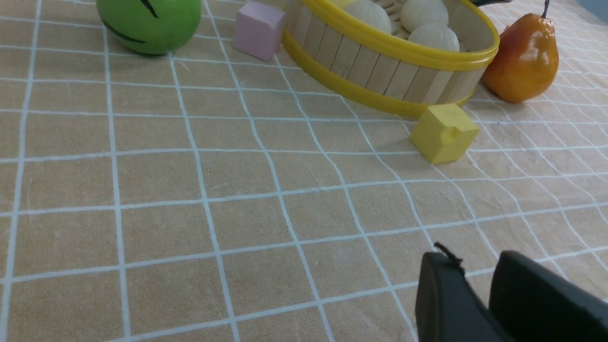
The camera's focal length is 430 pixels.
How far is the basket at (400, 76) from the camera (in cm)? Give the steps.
Physical span ≈ 18.1 cm
Edge pixels: (292, 58), (492, 58)
Span in the image = 492 - 292 = 200 px
Distance from the camera = focal length × physical span / span in the image = 430 × 18.1 / 200 = 38.9 cm
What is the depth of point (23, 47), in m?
0.30
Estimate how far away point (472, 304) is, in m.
0.09
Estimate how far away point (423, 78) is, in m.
0.36
